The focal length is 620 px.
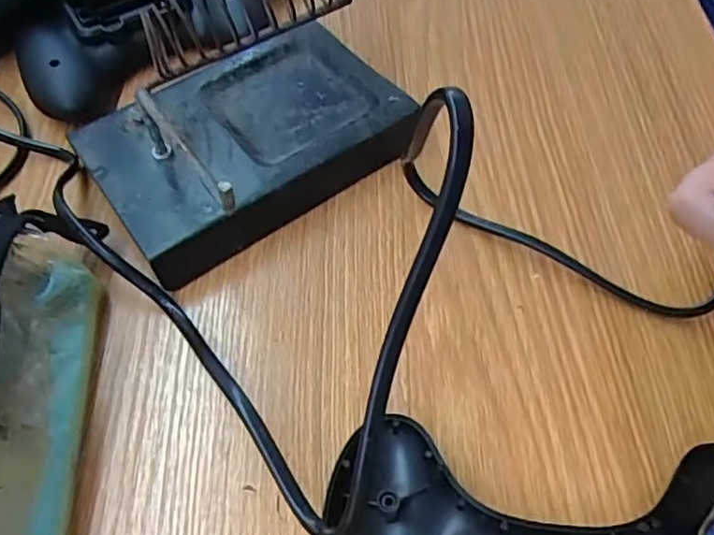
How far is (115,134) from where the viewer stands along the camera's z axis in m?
0.256

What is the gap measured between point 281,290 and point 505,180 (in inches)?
4.10

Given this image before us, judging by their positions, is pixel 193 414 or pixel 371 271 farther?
pixel 371 271

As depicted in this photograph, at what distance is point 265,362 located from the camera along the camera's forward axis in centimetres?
21.7

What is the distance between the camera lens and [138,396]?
0.211m

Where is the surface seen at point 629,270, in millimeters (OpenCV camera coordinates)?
(99, 1, 231)

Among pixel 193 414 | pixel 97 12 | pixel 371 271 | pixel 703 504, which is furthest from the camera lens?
pixel 97 12

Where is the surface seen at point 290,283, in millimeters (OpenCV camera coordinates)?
(-26, 6, 234)

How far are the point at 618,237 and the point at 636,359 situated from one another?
0.169 ft

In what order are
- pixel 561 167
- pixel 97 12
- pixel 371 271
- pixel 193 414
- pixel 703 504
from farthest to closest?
pixel 97 12 → pixel 561 167 → pixel 371 271 → pixel 193 414 → pixel 703 504

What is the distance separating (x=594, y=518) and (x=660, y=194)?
135 millimetres

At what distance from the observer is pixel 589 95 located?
0.939 ft

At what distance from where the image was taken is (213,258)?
0.777 feet

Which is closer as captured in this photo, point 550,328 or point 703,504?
point 703,504

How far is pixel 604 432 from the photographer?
0.201m

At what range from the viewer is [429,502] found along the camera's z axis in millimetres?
181

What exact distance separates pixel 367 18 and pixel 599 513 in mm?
253

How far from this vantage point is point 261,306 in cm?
23.0

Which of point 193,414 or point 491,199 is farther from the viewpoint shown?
point 491,199

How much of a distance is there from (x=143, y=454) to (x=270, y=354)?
0.174 feet

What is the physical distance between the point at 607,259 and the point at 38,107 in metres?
0.257

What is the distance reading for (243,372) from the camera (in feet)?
0.704

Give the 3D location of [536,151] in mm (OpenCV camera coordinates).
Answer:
(77, -50, 269)
